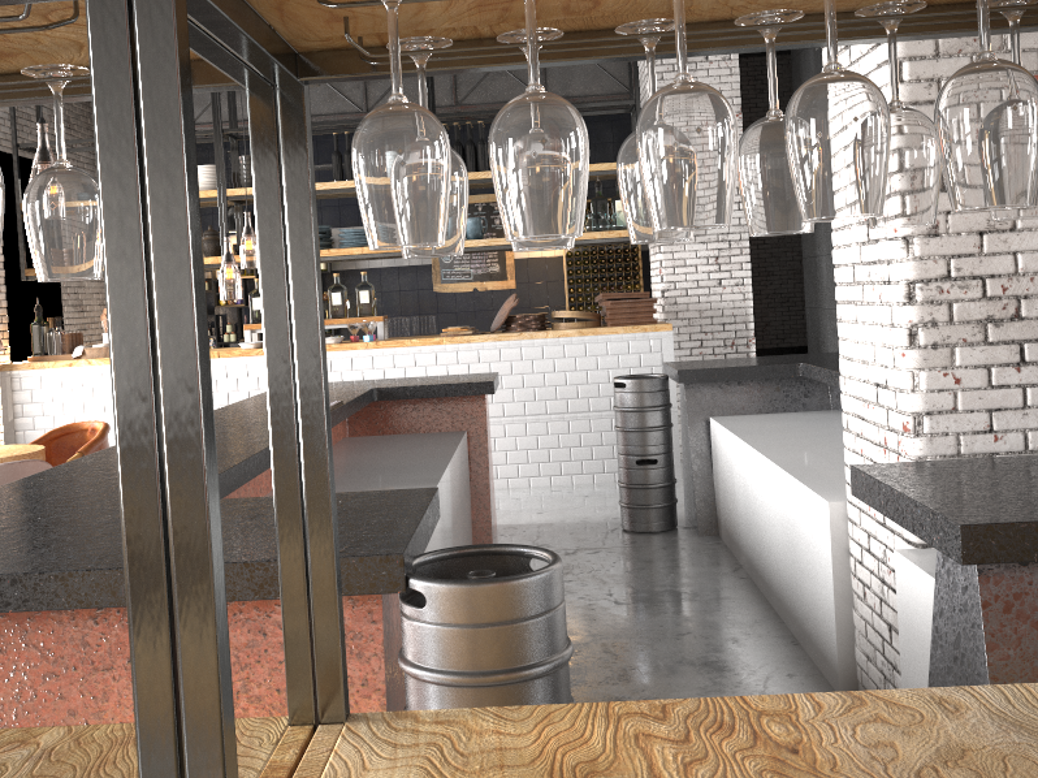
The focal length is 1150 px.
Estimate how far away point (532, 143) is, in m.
1.39
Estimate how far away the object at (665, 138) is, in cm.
143.2
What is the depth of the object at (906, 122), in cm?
141.7
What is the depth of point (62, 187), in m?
1.42
